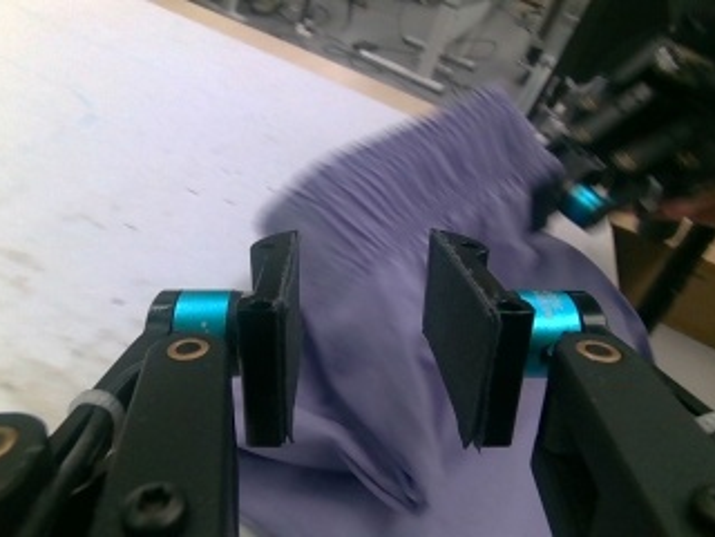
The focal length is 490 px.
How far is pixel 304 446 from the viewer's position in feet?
0.479

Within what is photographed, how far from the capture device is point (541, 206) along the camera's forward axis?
217 millimetres

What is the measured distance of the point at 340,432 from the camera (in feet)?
0.496

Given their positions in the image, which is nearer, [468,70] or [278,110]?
[278,110]

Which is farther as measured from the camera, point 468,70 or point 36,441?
point 468,70

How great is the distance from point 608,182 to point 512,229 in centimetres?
4.5

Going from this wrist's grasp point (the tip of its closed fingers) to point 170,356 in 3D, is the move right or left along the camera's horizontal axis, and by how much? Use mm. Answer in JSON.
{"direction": "left", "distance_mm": 27}

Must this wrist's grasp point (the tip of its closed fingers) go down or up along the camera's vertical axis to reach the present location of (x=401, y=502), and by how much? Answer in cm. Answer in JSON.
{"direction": "down", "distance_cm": 6.2}

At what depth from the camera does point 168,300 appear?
8.1 centimetres

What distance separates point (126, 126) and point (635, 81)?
0.856ft

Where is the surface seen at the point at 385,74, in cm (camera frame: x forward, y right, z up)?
(250.9, 13.9, 99.6)

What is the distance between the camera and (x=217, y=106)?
0.319 meters

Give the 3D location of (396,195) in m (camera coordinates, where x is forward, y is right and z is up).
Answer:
(0.188, 0.015, 0.028)

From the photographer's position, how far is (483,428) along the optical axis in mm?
81

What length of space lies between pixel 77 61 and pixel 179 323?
1.028 ft

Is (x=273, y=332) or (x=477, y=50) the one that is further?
(x=477, y=50)

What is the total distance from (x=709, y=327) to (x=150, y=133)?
1703 mm

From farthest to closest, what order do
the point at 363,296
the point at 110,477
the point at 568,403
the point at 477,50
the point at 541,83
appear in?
the point at 477,50 → the point at 541,83 → the point at 363,296 → the point at 568,403 → the point at 110,477

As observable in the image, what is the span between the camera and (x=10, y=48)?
0.293m

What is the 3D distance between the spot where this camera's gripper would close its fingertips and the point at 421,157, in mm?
99

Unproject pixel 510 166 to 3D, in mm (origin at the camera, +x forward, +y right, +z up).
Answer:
(210, 64, 43)

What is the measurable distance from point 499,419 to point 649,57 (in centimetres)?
22.2

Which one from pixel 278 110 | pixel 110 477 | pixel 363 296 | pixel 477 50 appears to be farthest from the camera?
pixel 477 50

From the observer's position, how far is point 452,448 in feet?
0.562

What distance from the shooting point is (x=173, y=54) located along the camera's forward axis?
36.1 cm

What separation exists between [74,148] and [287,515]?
0.207 meters

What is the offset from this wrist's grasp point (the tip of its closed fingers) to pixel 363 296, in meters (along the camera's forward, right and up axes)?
(0.057, 0.000, -0.002)
